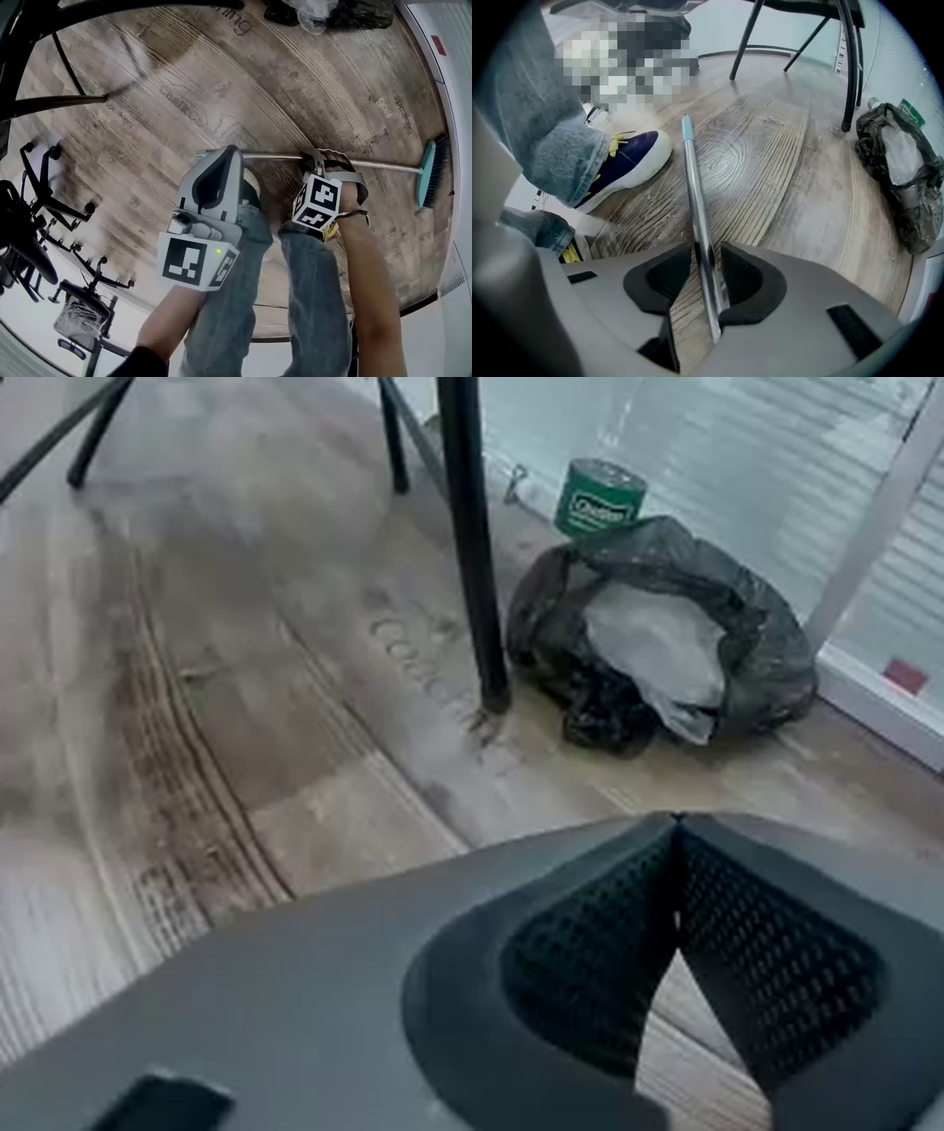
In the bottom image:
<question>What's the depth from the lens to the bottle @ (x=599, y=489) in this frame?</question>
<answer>approx. 0.413 m</answer>
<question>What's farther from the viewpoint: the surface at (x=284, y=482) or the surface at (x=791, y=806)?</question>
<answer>the surface at (x=284, y=482)</answer>
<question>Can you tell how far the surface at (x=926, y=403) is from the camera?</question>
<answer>approx. 0.230 m</answer>
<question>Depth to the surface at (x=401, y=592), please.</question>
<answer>approx. 0.511 m</answer>
